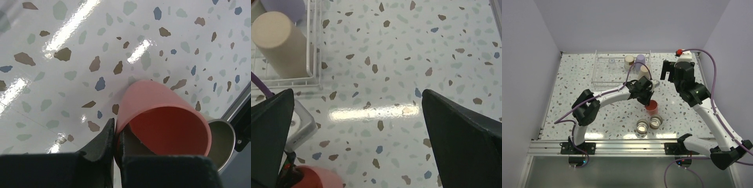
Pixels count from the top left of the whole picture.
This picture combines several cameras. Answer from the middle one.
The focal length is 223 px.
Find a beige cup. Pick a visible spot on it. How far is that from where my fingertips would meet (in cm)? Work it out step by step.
Where the fingertips would meet: at (357, 95), depth ≈ 14.9 cm
Beige cup: at (279, 43), depth ≈ 31.2 cm
Forward = object depth − fingertip depth = 31.2 − 14.9 = 16.3 cm
Right of the fingertips ≈ -11.1 cm
Down from the fingertips ≈ -5.3 cm
Total distance = √(forward² + right² + down²) = √(16.3² + (-11.1)² + (-5.3)²) = 20.4 cm
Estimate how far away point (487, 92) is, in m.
0.463
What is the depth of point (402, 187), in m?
0.408
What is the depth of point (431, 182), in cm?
41.0
